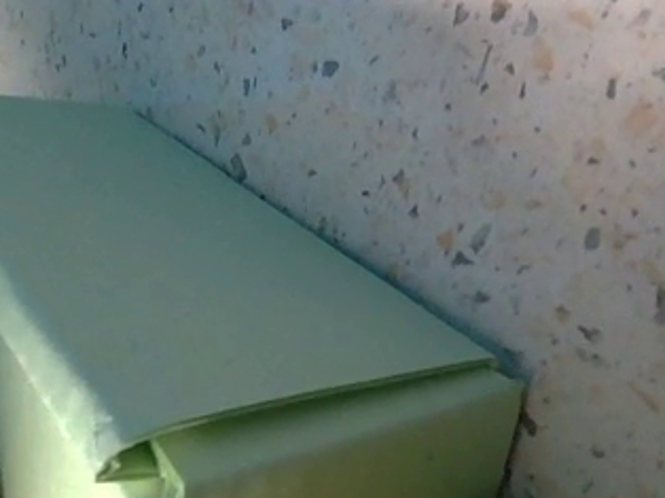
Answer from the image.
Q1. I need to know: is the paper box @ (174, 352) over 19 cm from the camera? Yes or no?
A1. no

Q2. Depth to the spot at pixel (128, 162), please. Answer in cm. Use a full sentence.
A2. The spot at pixel (128, 162) appears at a camera distance of 13.0 cm.

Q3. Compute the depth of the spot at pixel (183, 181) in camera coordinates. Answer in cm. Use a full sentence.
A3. Along the camera's viewing axis, the spot at pixel (183, 181) is 12.6 cm out.

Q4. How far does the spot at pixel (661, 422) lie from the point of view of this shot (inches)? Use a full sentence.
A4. The z-distance from the camera to the spot at pixel (661, 422) is 2.9 in.

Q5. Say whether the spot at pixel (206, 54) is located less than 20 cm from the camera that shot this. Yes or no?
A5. yes

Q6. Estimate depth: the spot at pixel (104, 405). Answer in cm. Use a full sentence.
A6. From where the picture was taken, the spot at pixel (104, 405) is about 7.1 cm away.

